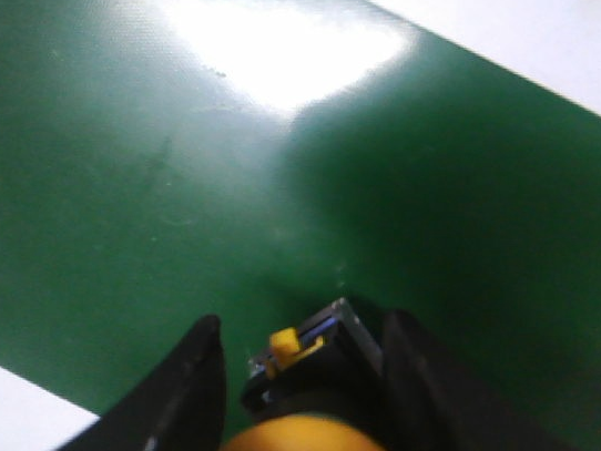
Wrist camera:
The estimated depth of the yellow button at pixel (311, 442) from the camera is 8.7 centimetres.
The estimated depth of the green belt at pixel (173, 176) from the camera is 16.2 centimetres.
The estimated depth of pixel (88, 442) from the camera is 7.1 centimetres.
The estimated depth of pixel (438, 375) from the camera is 8.7 centimetres.
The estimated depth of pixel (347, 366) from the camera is 12.2 centimetres.
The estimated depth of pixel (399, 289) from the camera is 16.1 centimetres.
